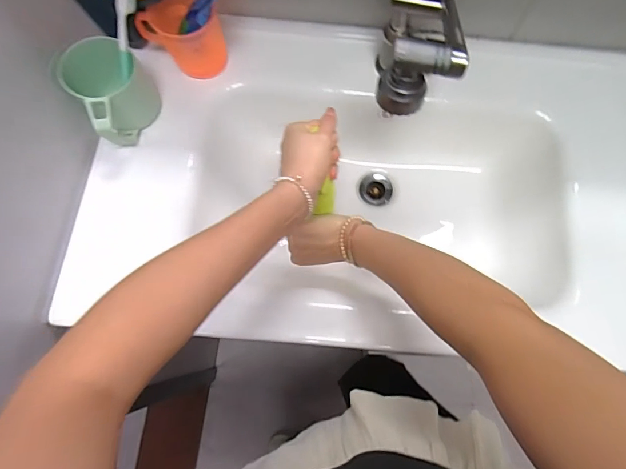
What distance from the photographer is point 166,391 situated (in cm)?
128.5

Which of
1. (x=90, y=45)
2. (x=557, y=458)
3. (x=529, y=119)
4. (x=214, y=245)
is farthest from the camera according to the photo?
(x=529, y=119)

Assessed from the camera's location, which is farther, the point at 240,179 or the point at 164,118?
the point at 240,179

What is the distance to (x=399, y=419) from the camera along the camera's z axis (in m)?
0.432

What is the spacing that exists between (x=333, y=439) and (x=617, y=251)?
1.726ft

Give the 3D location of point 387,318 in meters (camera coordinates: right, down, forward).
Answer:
(0.099, 0.109, 0.537)

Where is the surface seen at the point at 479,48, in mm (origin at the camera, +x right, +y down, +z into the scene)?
(268, -298, 613)

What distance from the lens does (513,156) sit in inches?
23.69

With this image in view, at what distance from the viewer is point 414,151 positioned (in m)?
0.679

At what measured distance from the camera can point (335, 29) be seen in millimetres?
616

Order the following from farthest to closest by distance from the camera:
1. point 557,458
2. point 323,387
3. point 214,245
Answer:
point 323,387 > point 214,245 > point 557,458

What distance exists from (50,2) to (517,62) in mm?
653

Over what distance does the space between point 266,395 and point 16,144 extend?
96.6 centimetres

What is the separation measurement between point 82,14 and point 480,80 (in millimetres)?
582

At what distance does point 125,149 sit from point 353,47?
37.0 cm

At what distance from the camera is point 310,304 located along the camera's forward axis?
21.93 inches

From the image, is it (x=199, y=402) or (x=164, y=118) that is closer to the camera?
(x=164, y=118)

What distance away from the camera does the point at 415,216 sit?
695 mm

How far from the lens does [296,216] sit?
1.275 ft

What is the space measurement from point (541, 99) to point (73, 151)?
28.12 inches

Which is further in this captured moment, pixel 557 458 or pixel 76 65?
pixel 76 65

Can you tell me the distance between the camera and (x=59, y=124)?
0.558 meters

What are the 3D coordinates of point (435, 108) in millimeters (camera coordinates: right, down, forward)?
(205, -210, 650)
